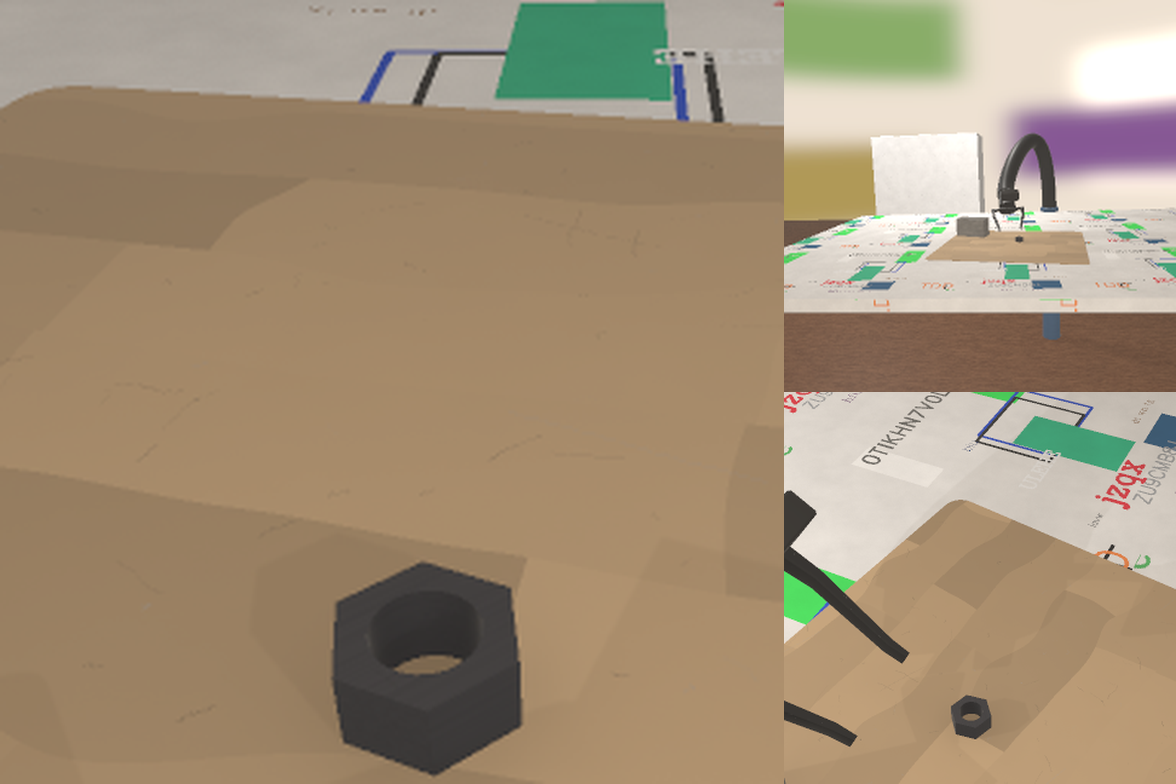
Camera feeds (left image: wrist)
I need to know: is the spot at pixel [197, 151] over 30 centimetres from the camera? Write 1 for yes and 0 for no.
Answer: 1
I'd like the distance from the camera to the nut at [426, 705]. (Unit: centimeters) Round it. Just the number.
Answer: 15
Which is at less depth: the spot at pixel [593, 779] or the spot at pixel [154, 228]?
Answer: spot at pixel [593, 779]
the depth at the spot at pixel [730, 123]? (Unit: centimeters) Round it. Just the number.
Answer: 35
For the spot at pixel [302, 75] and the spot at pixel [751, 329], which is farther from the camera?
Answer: spot at pixel [302, 75]
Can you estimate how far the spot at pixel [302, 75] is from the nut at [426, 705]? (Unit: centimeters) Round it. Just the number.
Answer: 30
